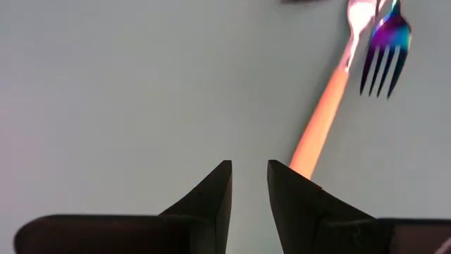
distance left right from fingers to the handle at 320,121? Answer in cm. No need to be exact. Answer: 7cm right or so.
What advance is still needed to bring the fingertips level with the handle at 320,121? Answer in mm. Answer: Around 81mm forward.
